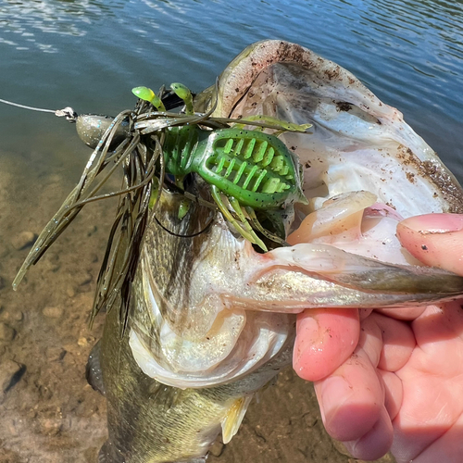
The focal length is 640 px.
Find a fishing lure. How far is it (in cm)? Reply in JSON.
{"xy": [166, 158], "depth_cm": 18.6}
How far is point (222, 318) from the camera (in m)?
0.20
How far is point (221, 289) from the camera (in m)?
0.20
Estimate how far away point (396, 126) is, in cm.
21.1
